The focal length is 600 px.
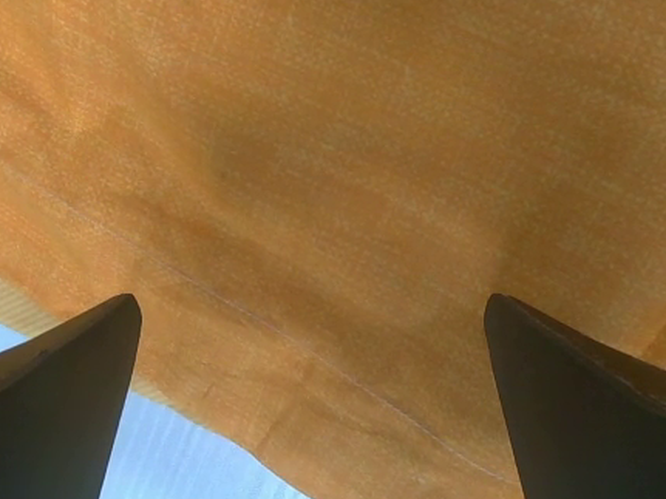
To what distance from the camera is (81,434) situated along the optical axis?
0.114 metres

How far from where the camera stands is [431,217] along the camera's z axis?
0.157m

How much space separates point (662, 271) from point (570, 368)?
5.8cm

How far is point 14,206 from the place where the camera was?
0.191m

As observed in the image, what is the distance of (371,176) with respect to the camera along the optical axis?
15.8 centimetres

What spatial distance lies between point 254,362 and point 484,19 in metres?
0.113

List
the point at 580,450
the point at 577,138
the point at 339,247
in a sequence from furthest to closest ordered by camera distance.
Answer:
the point at 339,247 > the point at 577,138 > the point at 580,450

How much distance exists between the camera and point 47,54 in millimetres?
173

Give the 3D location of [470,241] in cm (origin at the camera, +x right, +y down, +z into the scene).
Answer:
(3.5, -0.2, 15.5)

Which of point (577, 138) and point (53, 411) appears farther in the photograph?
point (577, 138)

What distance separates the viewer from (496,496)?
169 mm

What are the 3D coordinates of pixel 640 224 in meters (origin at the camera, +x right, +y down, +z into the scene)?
(0.072, -0.006, 0.143)

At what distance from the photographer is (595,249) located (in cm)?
14.7

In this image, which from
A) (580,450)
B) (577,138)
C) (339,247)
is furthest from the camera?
(339,247)

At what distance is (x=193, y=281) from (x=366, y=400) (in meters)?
0.061

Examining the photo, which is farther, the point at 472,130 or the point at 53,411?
the point at 472,130

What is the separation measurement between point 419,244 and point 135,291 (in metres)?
0.089

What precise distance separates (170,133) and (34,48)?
5.1cm

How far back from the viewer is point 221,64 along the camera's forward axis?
0.158m

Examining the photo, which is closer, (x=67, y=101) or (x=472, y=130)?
(x=472, y=130)

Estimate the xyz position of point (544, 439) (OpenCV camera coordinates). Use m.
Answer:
(0.040, 0.036, 0.115)

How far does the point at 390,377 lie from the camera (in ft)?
0.555

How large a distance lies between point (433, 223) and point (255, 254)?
51mm
